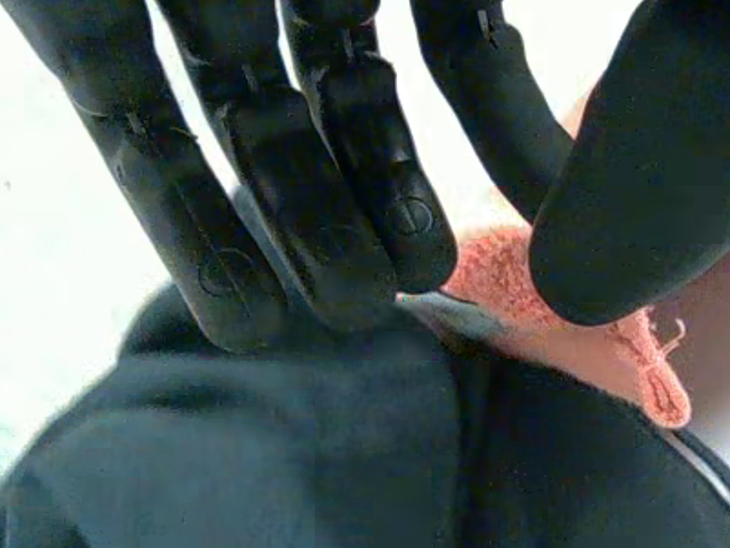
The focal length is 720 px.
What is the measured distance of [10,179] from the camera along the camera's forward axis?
0.58 metres

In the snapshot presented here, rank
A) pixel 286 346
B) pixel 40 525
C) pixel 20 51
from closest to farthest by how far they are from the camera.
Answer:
1. pixel 40 525
2. pixel 286 346
3. pixel 20 51

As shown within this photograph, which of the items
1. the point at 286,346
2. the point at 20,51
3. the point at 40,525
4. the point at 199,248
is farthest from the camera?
the point at 20,51

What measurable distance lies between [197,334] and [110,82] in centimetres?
13.4

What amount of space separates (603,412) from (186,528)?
0.10m

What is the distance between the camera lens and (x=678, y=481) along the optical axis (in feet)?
0.51

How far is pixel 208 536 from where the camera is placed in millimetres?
148

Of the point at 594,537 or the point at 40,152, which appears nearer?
the point at 594,537

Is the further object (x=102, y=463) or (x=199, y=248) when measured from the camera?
(x=102, y=463)

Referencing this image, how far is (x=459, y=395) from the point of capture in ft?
0.60

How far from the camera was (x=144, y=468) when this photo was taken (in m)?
0.17

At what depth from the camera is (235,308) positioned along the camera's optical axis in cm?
11.9

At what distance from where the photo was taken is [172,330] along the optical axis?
0.24m

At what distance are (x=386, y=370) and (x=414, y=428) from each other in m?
0.03

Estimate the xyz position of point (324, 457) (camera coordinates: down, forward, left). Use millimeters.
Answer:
(44, 168, 9)

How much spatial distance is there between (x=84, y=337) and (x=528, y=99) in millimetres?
549

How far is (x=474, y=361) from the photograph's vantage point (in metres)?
0.20

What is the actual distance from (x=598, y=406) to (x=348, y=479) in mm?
64

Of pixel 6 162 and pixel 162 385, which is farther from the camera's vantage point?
pixel 6 162

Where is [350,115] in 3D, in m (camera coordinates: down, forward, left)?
(-0.029, 0.134, 0.002)

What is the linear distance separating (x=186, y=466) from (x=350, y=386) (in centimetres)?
5.6

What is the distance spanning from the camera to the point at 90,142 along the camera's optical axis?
59.0 cm

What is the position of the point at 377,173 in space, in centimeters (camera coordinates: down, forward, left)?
(-1.8, 13.2, -0.3)
